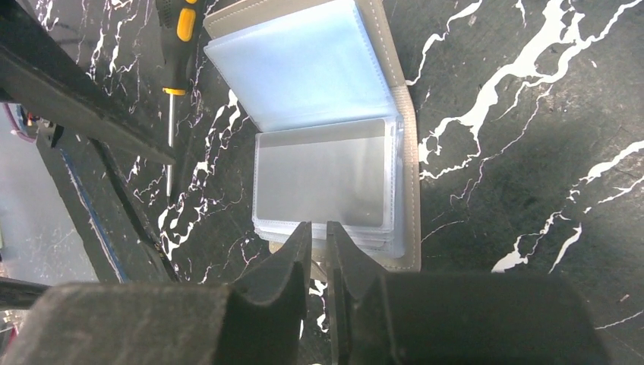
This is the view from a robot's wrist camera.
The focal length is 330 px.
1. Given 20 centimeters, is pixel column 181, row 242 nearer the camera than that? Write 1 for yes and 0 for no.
0
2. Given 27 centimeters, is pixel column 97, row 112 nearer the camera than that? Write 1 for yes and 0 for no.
1
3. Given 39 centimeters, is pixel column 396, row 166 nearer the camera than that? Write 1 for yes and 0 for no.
1
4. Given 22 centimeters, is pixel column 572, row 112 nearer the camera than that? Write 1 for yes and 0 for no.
1
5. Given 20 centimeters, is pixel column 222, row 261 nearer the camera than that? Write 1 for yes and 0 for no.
0
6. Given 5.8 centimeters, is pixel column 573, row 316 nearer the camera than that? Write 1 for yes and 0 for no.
1
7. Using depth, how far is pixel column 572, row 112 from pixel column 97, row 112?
19.4 centimeters
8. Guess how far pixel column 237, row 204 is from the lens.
25.0 centimeters
